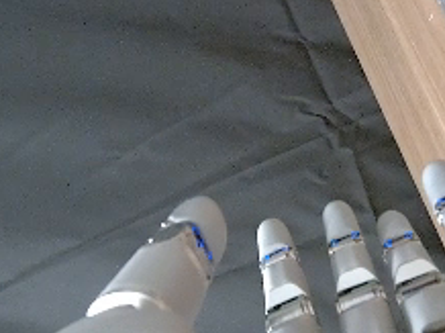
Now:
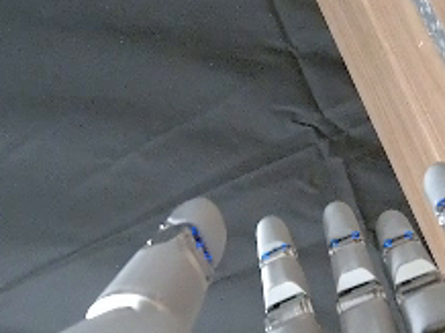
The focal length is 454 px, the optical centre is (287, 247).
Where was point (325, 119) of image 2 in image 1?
[334, 109]
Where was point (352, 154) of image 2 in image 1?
[362, 145]
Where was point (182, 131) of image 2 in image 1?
[190, 123]
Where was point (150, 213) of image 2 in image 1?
[157, 206]
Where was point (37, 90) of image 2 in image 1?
[48, 84]
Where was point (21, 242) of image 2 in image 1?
[30, 234]
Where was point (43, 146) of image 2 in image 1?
[53, 138]
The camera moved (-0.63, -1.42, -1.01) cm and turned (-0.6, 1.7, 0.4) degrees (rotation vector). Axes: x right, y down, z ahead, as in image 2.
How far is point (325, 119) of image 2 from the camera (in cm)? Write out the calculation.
In image 1: (334, 109)
Lens distortion: small, but non-square pixels can throw off triangulation
Depth ≈ 56.6 cm
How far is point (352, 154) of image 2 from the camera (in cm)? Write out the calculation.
In image 1: (362, 145)
Lens distortion: small, but non-square pixels can throw off triangulation
Depth ≈ 55.8 cm
